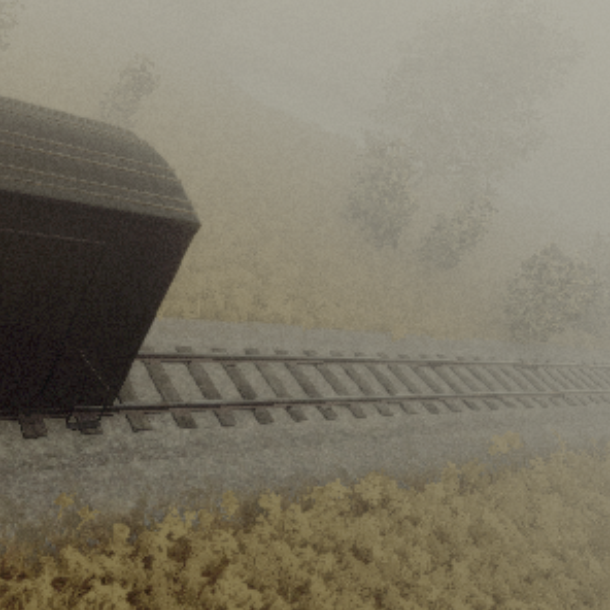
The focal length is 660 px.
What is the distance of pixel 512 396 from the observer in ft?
75.2

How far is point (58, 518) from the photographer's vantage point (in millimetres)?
10854

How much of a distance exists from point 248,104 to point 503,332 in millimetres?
26540

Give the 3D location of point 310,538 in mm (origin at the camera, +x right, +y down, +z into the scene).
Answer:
(61, 4384, 13786)

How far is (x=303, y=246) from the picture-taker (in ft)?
89.3

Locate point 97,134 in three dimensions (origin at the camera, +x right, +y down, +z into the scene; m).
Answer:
(-3.39, -2.81, 10.31)

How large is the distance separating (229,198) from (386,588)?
1659cm

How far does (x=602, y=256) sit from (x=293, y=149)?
860 inches

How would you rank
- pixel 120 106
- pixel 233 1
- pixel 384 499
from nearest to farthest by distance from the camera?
pixel 384 499
pixel 120 106
pixel 233 1

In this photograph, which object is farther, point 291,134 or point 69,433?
point 291,134

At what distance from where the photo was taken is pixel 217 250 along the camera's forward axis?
22011 mm

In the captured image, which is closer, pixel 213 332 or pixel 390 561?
pixel 390 561

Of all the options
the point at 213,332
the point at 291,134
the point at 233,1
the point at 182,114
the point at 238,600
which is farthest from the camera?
the point at 233,1

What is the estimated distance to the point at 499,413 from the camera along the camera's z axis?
70.8 feet

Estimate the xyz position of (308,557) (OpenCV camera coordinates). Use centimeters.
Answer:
(2, 449, 1311)

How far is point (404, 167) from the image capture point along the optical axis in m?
33.3

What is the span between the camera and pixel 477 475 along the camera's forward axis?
59.4 feet

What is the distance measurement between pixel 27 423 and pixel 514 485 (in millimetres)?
13027

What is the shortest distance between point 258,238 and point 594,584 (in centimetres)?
1463

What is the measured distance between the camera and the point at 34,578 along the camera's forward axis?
10.3 meters

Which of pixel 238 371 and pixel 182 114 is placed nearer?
pixel 238 371
